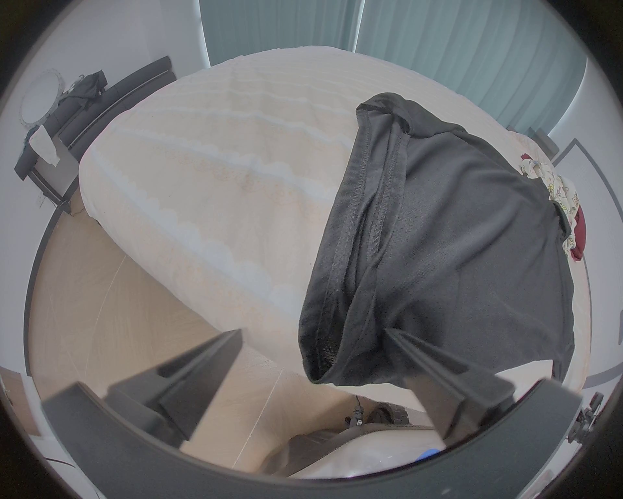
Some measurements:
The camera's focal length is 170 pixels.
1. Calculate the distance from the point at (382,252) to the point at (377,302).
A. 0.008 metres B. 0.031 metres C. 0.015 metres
B. 0.031 metres
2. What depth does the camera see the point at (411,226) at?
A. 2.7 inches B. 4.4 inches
B. 4.4 inches
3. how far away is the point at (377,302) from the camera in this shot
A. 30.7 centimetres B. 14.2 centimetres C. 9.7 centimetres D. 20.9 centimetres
C. 9.7 centimetres
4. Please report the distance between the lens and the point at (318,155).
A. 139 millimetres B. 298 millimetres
A. 139 millimetres
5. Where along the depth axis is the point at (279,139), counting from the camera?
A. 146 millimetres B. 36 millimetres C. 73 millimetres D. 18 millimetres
A. 146 millimetres
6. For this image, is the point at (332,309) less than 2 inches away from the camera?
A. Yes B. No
B. No
